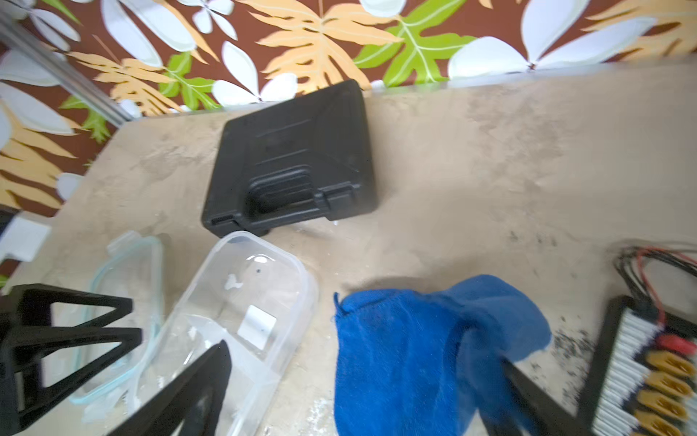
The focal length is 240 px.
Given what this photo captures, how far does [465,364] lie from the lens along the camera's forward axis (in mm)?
103

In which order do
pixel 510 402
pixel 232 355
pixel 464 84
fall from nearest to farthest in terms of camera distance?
pixel 510 402, pixel 232 355, pixel 464 84

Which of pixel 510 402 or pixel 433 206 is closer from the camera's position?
pixel 510 402

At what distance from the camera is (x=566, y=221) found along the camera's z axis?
0.255 m

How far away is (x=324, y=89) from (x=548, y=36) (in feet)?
1.039

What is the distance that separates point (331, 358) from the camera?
264 mm

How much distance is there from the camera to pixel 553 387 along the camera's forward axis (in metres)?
0.205

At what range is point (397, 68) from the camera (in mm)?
420

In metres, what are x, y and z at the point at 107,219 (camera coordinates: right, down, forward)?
(-0.488, 0.004, 0.497)

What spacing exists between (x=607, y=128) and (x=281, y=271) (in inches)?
16.82

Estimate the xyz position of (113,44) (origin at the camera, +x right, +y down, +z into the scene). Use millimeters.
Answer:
(-486, -335, 508)

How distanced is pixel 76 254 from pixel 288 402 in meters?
0.526

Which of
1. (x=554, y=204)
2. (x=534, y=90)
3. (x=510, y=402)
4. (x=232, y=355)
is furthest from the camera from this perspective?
(x=534, y=90)

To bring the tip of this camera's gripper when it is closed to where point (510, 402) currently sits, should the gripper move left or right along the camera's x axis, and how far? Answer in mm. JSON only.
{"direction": "right", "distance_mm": 48}

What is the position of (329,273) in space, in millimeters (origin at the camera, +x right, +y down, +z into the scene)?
(-22, 66, 306)

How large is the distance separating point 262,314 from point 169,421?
0.847 ft

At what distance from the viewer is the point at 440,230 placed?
290mm

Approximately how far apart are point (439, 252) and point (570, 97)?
0.261 meters

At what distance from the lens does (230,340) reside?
306 mm

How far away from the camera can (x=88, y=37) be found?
1.664ft

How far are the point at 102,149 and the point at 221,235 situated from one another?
64.3 centimetres

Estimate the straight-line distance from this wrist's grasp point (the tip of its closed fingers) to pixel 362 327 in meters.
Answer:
0.148

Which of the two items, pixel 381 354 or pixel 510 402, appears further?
pixel 381 354

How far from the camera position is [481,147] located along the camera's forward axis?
321 mm

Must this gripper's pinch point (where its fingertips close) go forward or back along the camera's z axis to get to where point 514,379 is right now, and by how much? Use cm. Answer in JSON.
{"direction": "back", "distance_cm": 2.4}

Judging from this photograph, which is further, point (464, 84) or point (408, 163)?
point (464, 84)

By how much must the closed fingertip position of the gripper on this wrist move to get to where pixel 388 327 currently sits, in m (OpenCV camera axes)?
(0.038, 0.045, 0.132)
